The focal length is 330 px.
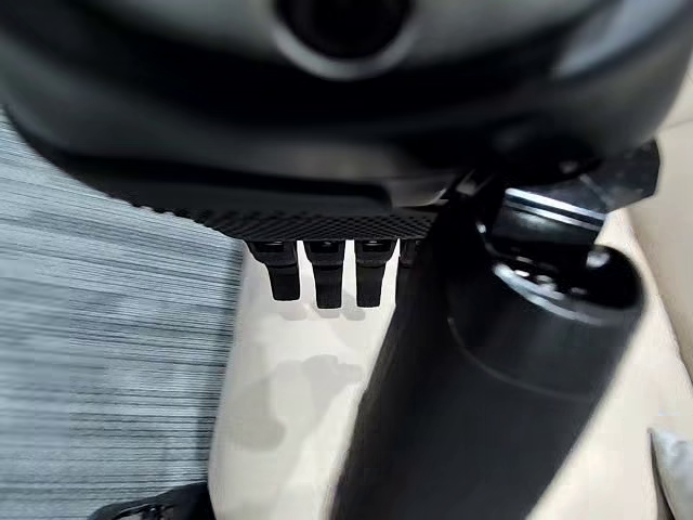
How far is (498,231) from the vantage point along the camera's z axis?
0.06m

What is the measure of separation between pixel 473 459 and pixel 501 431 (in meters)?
0.01

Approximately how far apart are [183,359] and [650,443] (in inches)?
31.82

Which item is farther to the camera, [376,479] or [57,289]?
[57,289]

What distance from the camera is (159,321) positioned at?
0.72m

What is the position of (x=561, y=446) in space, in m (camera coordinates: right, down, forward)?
(0.041, 0.036, 0.068)

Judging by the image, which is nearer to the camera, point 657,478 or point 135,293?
point 657,478

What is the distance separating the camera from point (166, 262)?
0.76 m

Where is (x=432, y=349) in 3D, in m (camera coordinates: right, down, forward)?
(0.015, 0.016, 0.070)

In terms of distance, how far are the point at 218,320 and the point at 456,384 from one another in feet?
2.51

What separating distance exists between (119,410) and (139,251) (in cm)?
33.6

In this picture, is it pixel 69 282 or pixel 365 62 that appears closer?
pixel 365 62

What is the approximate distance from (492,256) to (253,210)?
47 millimetres

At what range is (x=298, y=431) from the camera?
10.45 inches

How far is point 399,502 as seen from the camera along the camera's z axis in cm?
8.2

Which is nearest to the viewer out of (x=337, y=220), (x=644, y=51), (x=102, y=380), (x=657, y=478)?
(x=644, y=51)

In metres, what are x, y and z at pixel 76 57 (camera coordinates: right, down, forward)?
(-0.038, -0.029, 0.043)

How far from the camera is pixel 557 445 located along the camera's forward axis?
0.07 meters

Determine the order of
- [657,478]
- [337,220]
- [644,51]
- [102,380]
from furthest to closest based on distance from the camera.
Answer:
[102,380]
[657,478]
[337,220]
[644,51]

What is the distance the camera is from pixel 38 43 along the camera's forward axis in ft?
0.14

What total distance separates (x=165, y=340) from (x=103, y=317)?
0.13 metres

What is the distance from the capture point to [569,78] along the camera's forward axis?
46 mm

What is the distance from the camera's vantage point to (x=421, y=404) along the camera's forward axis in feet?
0.24
